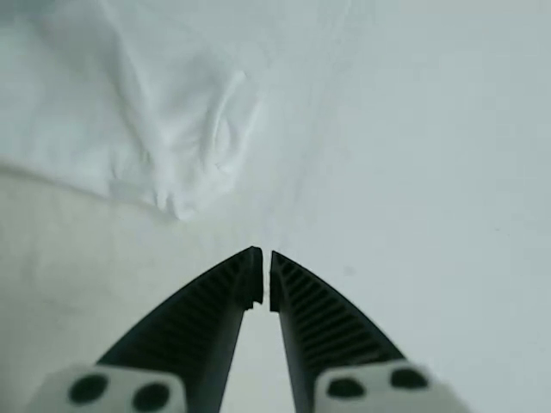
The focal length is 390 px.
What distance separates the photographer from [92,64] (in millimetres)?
227

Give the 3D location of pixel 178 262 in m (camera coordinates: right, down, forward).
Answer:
(-0.068, 0.036, 0.252)

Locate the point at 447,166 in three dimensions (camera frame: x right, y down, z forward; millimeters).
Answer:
(113, -28, 269)

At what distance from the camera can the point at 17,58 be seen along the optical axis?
0.220 metres

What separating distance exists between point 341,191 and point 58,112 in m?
0.180

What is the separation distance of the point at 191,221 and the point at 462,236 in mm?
190

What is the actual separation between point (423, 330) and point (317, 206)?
12.5cm

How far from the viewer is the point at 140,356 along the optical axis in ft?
0.273

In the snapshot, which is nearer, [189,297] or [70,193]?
[189,297]

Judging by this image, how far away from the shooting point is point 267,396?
10.87 inches

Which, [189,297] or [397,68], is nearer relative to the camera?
[189,297]

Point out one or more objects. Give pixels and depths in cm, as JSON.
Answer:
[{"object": "white shirt", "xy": [130, 103], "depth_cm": 23.3}]

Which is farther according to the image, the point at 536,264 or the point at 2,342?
the point at 536,264

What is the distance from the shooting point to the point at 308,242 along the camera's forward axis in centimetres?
26.3

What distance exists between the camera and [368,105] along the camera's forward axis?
25.6 cm

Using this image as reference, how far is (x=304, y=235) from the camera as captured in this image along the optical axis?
0.859 ft

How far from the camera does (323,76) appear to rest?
24.9 centimetres

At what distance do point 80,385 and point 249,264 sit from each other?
0.198ft
